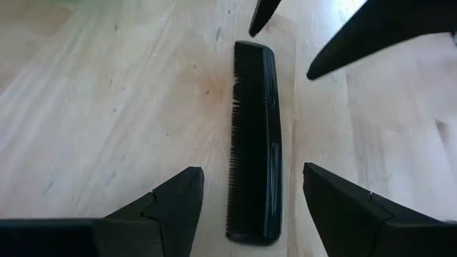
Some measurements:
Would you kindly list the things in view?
Black comb, light wooden surface, black gripper fingers
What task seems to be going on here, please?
Picking up or placing a comb
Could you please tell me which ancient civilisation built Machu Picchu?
The Inca
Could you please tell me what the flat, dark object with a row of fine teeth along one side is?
A black comb
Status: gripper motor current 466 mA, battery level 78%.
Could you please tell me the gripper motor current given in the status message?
466 mA
